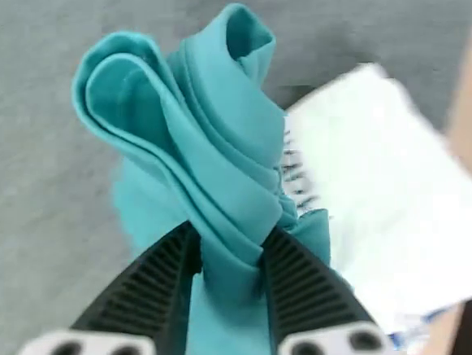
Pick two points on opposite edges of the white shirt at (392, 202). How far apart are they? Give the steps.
Actual span ≈ 17.7 cm
Edge pixels: (307, 96), (470, 299)
Span in the image = sqrt((470 - 307)^2 + (299 - 96)^2) = 260 px
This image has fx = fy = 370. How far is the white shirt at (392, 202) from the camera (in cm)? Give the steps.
Distance = focal length * actual span / span in the image = 370 * 17.7 / 260 = 25.2 cm
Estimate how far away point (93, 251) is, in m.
0.312
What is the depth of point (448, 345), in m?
0.267
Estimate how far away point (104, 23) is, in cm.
30.6
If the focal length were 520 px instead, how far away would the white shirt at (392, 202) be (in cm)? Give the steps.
Distance = focal length * actual span / span in the image = 520 * 17.7 / 260 = 35.4 cm
